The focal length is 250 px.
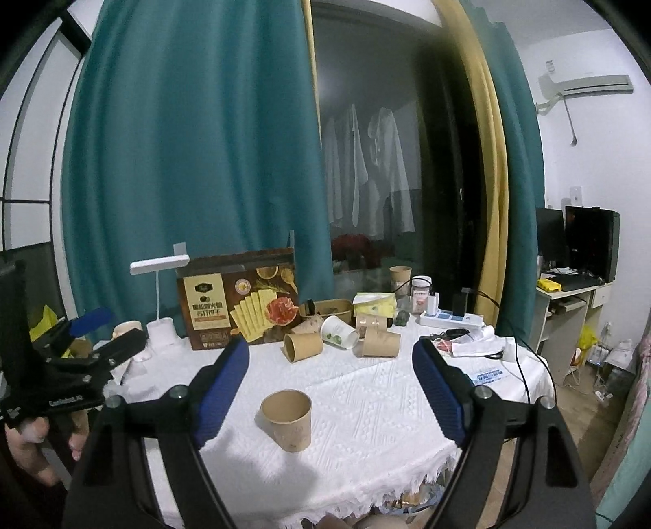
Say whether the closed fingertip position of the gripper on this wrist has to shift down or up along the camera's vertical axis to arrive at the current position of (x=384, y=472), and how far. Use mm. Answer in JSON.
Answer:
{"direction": "down", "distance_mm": 242}

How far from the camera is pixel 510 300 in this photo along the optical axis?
3.031 feet

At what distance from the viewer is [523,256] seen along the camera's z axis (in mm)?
843

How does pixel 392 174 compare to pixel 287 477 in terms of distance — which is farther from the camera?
pixel 392 174

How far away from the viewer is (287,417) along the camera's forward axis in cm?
34.2

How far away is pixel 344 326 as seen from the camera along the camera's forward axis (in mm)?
619

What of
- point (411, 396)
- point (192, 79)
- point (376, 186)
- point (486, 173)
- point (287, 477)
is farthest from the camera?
point (376, 186)

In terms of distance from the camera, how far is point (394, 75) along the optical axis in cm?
104.8

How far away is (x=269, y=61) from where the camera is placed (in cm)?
56.7

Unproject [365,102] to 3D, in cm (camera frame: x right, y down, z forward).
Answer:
(18.9, -85.8, 105.0)

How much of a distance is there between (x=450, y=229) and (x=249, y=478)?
1.292 meters

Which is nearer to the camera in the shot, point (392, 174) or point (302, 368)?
point (302, 368)

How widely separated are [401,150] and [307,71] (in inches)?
33.28

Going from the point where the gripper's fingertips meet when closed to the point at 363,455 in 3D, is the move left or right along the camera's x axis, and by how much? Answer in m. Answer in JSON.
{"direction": "right", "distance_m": 0.051}

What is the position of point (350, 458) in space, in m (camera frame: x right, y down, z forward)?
(0.032, 0.274, 0.291)

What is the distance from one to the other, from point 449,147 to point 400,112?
1.136 ft

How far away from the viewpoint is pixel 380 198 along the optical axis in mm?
1286

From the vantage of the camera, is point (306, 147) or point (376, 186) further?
point (376, 186)

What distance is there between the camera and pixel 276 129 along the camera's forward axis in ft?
2.084

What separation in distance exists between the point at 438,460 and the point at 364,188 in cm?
119.6

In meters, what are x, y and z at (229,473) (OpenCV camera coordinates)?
(-0.144, 0.293, 0.253)

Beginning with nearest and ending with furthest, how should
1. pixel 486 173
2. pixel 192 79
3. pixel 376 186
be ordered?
pixel 192 79
pixel 486 173
pixel 376 186

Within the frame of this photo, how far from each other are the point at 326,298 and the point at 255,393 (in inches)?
16.64

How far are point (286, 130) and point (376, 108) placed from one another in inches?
28.95

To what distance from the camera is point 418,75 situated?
1076mm

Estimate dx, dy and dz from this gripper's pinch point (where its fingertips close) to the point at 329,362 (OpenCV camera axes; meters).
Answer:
(0.001, 0.176, 0.431)

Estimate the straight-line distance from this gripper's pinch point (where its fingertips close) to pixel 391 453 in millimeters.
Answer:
298
